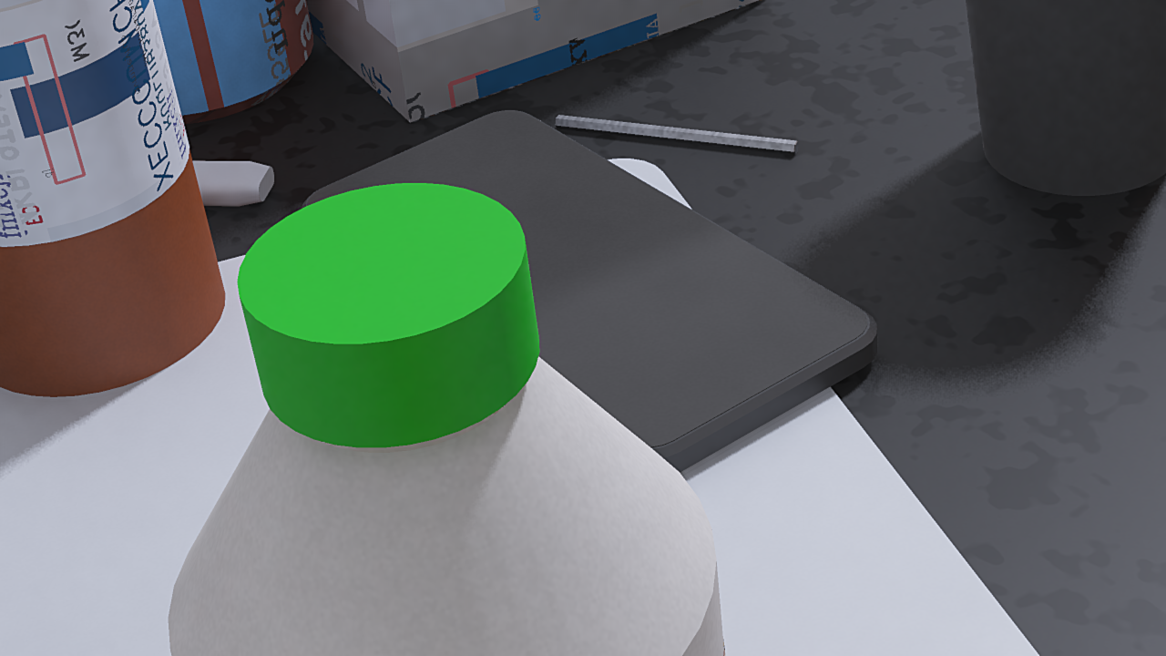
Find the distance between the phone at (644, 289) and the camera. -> It's about 437mm away.
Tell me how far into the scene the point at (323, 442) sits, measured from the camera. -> It's roughly 205mm from the lens.
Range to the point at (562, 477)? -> About 210mm from the camera.
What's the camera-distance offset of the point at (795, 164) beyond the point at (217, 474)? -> By about 80mm.
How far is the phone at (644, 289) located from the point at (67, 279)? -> roughly 124mm
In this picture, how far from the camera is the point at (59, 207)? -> The camera is 413mm from the point at (59, 207).
